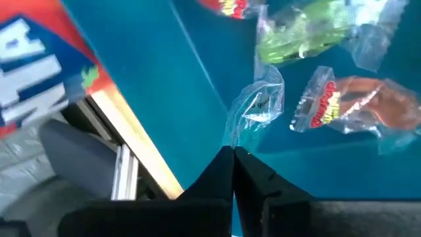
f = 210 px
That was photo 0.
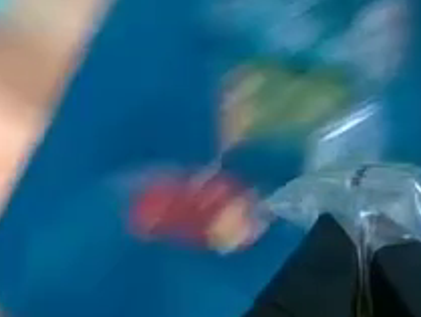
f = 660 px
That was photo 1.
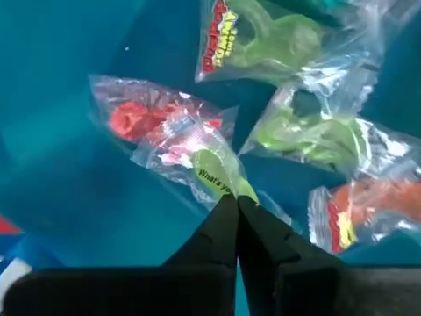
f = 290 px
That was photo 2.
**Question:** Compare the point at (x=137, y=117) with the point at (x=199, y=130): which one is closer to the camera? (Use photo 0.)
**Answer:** point at (x=137, y=117)

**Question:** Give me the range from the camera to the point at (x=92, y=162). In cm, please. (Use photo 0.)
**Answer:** 90.1

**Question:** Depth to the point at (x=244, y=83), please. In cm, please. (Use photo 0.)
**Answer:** 14.7

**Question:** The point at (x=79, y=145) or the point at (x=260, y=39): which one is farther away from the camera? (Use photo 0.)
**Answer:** point at (x=79, y=145)

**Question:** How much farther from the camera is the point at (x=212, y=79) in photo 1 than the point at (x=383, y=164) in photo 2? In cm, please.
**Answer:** 12.1

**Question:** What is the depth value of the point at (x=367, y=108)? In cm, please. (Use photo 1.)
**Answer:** 21.9

